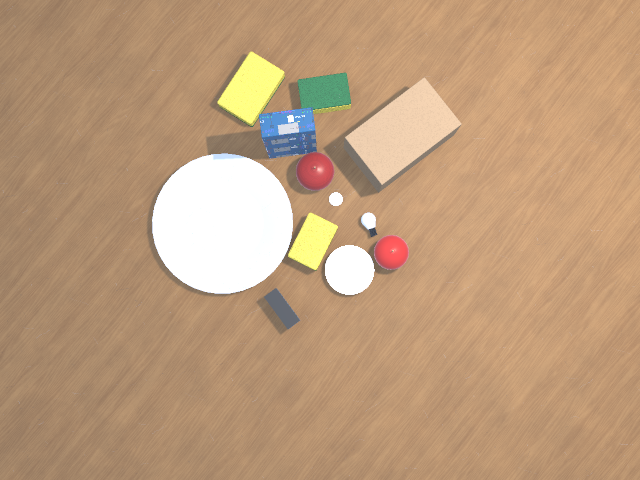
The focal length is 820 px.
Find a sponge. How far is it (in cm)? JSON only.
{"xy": [312, 241], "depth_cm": 144.1}
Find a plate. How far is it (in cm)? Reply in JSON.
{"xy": [222, 223], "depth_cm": 147.7}
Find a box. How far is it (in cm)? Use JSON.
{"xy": [288, 132], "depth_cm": 131.0}
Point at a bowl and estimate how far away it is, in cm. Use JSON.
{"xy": [349, 269], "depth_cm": 146.7}
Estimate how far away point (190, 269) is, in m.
1.461
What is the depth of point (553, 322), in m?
1.460
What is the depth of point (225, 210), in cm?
147.9
